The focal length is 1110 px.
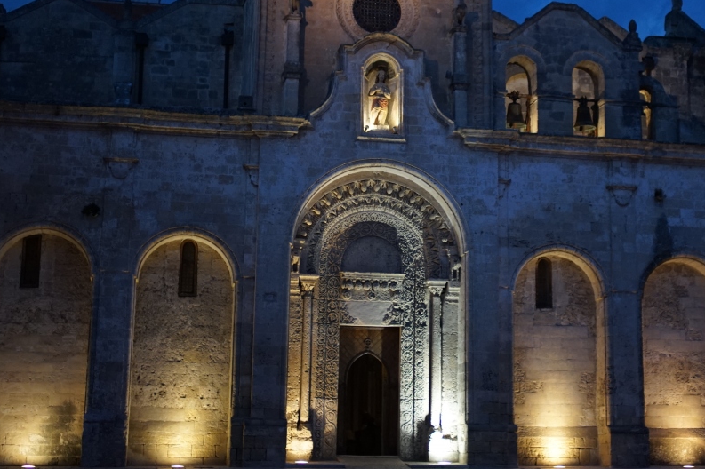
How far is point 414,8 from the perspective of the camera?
1066 inches

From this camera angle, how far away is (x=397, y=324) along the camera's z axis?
2595cm

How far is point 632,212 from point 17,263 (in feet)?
46.2

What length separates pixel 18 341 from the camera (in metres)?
24.0

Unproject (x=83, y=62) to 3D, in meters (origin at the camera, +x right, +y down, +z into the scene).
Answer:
(-6.47, -4.14, 26.85)

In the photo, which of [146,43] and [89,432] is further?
[146,43]

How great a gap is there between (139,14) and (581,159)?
58.0ft

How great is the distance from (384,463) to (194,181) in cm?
751

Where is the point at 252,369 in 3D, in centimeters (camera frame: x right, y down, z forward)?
(-212, 289, 2390)

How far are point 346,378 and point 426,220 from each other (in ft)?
13.9

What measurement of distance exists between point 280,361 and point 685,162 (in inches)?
428

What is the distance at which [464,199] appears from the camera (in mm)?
25381

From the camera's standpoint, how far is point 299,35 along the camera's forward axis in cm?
2578

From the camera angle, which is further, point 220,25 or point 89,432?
point 220,25

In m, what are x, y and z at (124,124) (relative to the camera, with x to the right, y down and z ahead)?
(-4.96, -2.39, 24.26)

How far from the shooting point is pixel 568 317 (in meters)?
26.2

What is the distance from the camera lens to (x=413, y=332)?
2594 cm

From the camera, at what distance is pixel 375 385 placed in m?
27.2

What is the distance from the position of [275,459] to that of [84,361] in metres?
4.60

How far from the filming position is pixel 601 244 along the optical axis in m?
25.9
